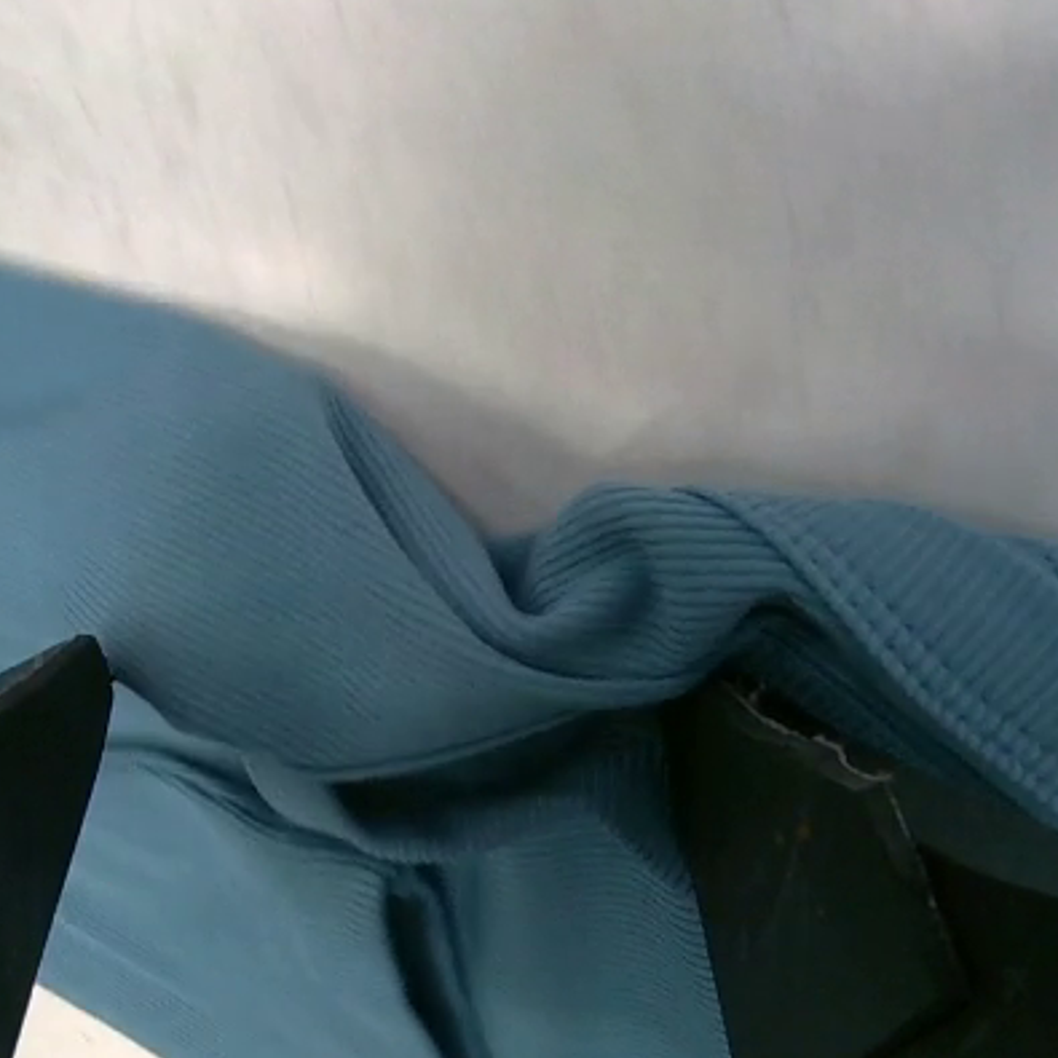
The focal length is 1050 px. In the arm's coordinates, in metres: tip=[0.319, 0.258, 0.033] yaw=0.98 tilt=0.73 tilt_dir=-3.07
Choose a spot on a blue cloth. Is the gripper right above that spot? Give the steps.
Blue cloth: at (379, 893)
Going straight down, the gripper lands at: (385, 670)
Offset right in the picture ≈ -0.005 m
Offset up in the picture ≈ -0.044 m
Picture right, in the arm's axes = (cos(yaw), sin(yaw)) = (cos(0.98), sin(0.98)) = (0.557, 0.830)
Picture up, in the arm's axes = (-sin(yaw), cos(yaw)) = (-0.830, 0.557)
Move = offset right × picture right + offset up × picture up = -0.005 × (0.557, 0.830) + (-0.044) × (-0.830, 0.557) = (0.034, -0.029) m
Target = tip + move = (0.319, 0.258) + (0.034, -0.029) = (0.353, 0.229) m
Length of the move = √(0.034² + (-0.029)²) = 0.045 m
Lined up (within 0.02 m)? 0.045 ≥ 0.02, so no
